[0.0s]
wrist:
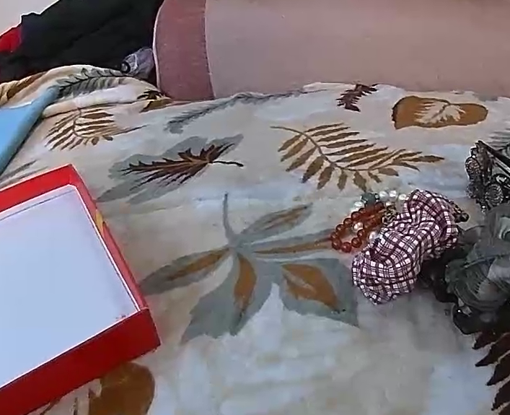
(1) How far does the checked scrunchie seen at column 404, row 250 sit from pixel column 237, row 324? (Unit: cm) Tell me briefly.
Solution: About 11.0 cm.
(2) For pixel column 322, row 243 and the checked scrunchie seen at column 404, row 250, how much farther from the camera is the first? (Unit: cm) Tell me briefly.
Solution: 10.2 cm behind.
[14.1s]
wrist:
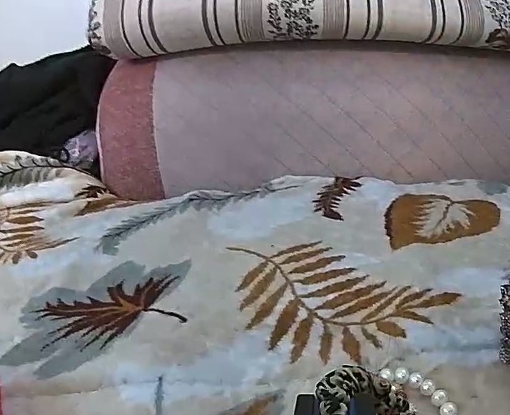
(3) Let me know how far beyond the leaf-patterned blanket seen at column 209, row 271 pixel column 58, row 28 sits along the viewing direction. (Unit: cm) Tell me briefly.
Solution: by 42.7 cm
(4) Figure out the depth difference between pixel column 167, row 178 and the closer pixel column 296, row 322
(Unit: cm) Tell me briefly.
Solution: 29.1 cm farther.
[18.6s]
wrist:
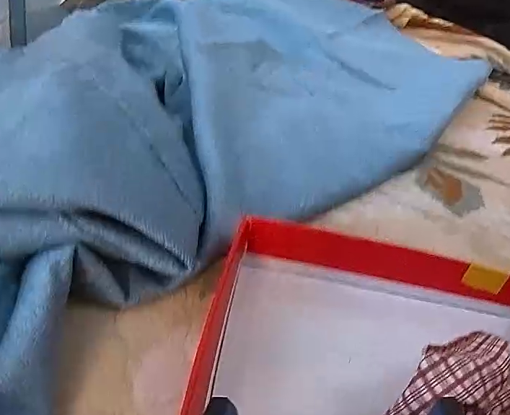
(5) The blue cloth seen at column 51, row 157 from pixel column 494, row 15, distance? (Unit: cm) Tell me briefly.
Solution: That's roughly 67.1 cm.
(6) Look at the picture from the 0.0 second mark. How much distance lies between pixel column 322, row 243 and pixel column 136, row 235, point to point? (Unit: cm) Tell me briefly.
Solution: The distance is about 15.3 cm.
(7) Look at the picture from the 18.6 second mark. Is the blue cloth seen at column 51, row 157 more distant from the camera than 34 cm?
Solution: No.
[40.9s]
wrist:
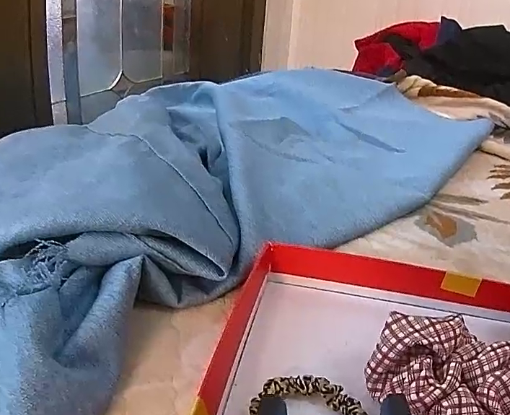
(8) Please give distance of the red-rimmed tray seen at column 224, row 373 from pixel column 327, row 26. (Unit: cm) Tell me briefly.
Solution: It's about 110.0 cm.
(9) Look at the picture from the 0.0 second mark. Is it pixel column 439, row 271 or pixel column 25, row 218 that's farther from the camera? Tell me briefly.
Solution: Pixel column 25, row 218 is further away.
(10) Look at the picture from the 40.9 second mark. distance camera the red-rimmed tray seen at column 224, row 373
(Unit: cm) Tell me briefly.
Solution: 19.7 cm.
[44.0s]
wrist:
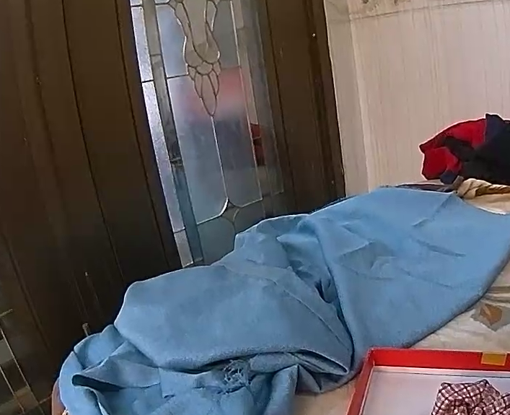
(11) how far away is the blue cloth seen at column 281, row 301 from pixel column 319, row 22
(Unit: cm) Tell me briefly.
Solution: Straight line: 102.1 cm.
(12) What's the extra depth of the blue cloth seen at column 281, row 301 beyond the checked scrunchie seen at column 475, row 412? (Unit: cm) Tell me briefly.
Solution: Roughly 19.9 cm farther from the camera.
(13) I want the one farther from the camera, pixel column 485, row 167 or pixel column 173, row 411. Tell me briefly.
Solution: Probably pixel column 485, row 167.
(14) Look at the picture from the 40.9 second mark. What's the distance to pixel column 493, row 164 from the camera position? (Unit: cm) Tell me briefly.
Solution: It's 51.0 cm away.
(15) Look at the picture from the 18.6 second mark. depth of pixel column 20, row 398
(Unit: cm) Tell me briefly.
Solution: Roughly 12.9 cm.
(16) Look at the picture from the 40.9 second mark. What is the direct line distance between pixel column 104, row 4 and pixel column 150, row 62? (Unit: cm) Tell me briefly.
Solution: It's about 19.5 cm.
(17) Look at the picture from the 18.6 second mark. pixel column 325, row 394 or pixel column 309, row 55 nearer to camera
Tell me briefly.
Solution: Going with pixel column 325, row 394.
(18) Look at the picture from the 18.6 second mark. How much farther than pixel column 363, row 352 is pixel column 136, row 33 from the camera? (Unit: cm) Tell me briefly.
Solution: 25.8 cm, approximately.
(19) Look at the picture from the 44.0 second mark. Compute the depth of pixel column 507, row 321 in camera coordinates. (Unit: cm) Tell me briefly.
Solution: Maybe 45.6 cm.
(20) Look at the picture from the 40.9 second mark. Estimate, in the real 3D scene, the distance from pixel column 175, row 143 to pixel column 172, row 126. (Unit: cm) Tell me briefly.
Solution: 18.3 cm
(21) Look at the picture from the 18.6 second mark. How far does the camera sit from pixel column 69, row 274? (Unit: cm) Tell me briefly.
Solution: 16.1 cm, roughly.
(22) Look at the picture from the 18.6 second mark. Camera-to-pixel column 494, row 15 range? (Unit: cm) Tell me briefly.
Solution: 58.5 cm or so.
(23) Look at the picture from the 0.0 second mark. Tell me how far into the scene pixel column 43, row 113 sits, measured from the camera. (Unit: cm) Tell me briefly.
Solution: 64.7 cm from the camera.
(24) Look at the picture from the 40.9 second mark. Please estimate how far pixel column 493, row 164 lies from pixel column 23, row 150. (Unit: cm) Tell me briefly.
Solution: 54.1 cm
